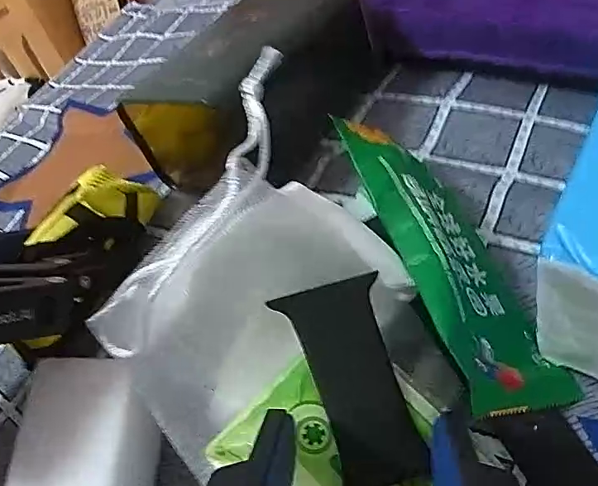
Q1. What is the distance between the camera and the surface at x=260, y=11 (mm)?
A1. 246 millimetres.

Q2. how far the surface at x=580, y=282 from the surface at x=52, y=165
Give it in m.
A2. 0.354 metres.

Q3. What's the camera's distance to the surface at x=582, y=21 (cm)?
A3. 26.4 centimetres.

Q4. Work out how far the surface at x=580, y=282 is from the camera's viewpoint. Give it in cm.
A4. 11.1 centimetres.

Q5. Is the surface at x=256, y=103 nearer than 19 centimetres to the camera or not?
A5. Yes.

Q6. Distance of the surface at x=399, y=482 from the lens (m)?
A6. 0.114 metres.

